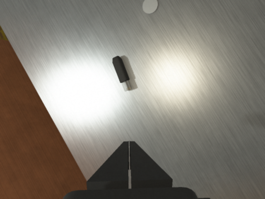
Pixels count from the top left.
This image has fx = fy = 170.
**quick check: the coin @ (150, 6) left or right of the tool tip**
right

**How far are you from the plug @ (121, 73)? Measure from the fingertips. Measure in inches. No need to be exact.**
5

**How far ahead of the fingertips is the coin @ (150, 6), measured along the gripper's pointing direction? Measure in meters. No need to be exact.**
0.13

